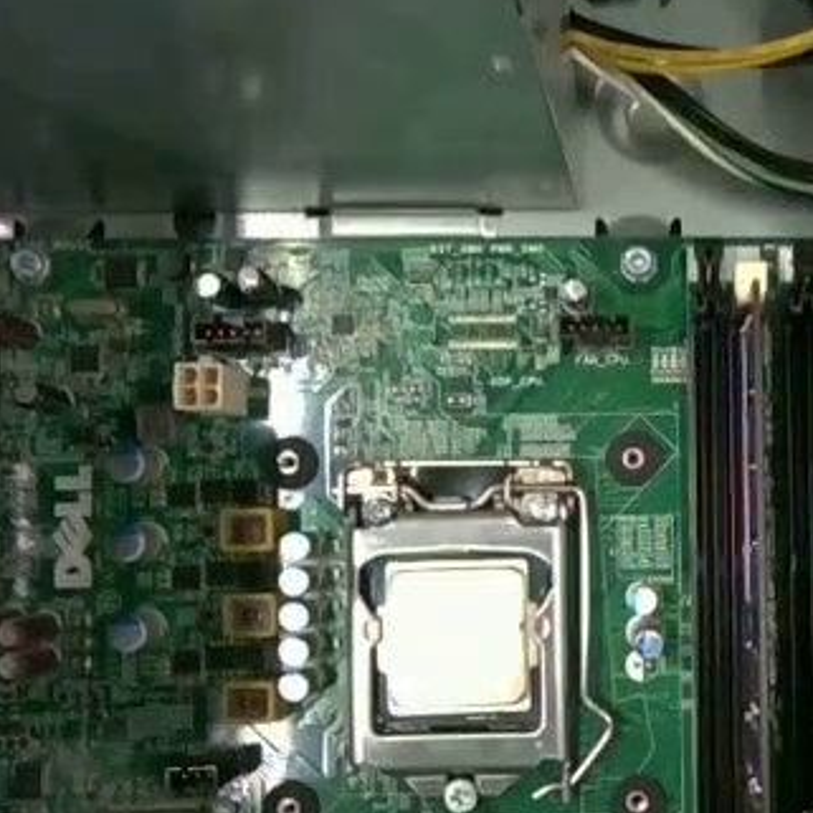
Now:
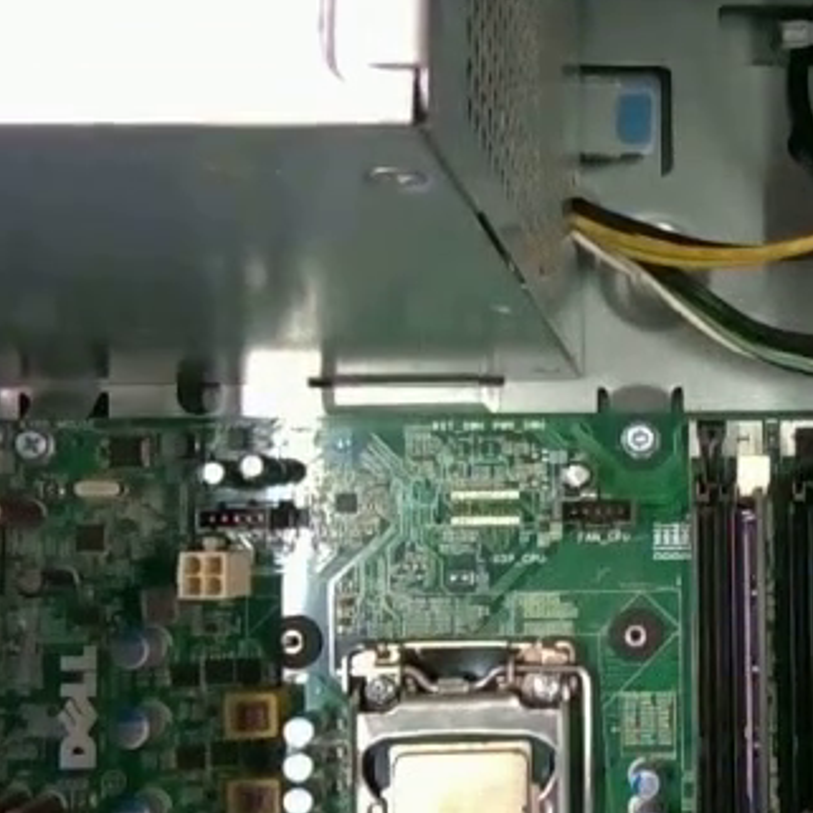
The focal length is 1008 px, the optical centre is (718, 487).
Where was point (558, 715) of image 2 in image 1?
[555, 534]
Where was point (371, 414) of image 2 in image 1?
[368, 240]
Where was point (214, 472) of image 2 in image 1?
[209, 284]
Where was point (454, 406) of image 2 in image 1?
[452, 235]
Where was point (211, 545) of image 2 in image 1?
[207, 359]
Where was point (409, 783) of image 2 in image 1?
[404, 600]
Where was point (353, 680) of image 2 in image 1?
[349, 498]
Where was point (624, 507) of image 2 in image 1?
[621, 324]
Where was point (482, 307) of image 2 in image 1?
[480, 57]
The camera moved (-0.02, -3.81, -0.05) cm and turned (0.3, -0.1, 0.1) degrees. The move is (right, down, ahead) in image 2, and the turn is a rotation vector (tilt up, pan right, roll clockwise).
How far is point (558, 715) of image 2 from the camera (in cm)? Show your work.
Match in image 1: (555, 534)
Lens distortion: small
With the camera's turn undone = (555, 534) rotated by (-0.3, 0.1, -0.1) degrees = (557, 540)
Shift in y = 540 − 715 = -175 px
Pixels from centre = 540 − 487 = 53 px
Depth = (focal length × move down − pixels from centre × move ahead) ÷ shift = (1008 × (-3.81) − 53 × (-0.05)) ÷ (-175) = (-3840.48 − (-2.65)) ÷ (-175) = -3837.83 ÷ (-175) = 21.9 cm
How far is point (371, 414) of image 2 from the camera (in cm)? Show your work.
Match in image 1: (368, 240)
Lens distortion: small
With the camera's turn undone = (368, 240) rotated by (-0.3, 0.1, -0.1) degrees = (370, 246)
Shift in y = 246 − 414 = -168 px
Pixels from centre = 246 − 487 = -241 px
Depth = (focal length × move down − pixels from centre × move ahead) ÷ shift = (1008 × (-3.81) − (-241) × (-0.05)) ÷ (-168) = (-3840.48 − 12.05) ÷ (-168) = -3852.53 ÷ (-168) = 22.9 cm
